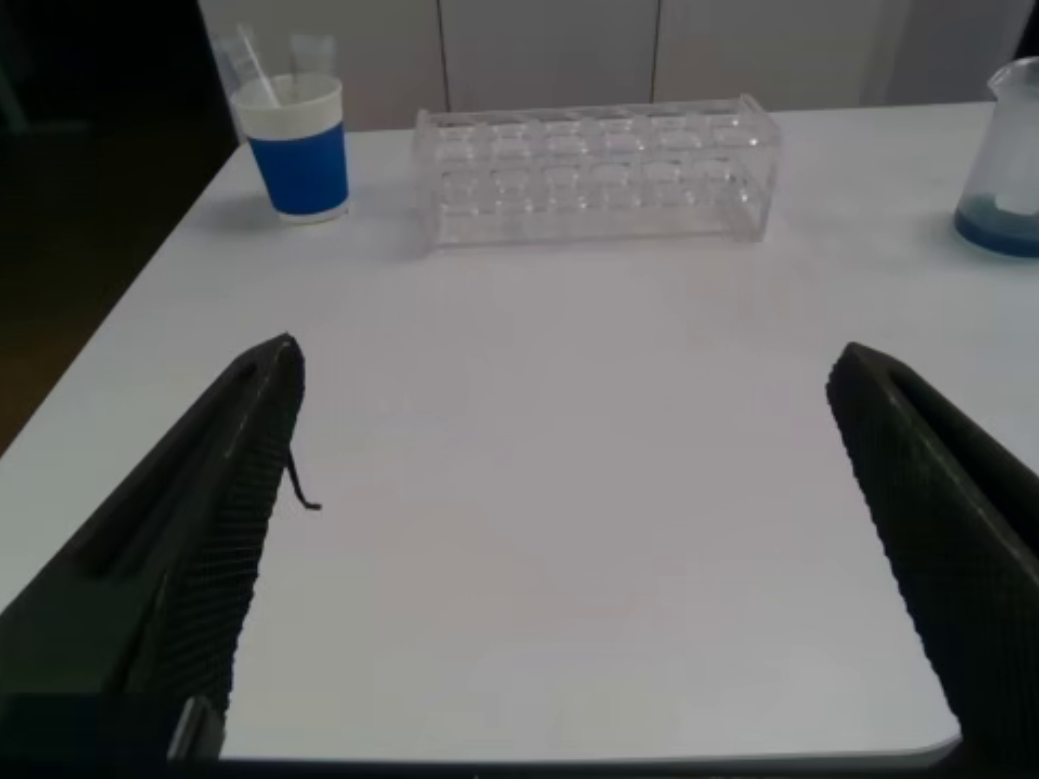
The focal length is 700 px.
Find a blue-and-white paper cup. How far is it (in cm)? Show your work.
Pixel: (293, 130)
Opposite edges: (285, 77), (295, 222)
Size in the image = √((295 − 285)² + (222 − 77)²) = 145 px
Physical size ≈ 10.4 cm
Distance from the camera = focal length × physical size ÷ size in the image = 700 × 10.4 ÷ 145 = 50.2 cm
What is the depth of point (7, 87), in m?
3.022
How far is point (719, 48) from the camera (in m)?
1.217
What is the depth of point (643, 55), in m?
1.302
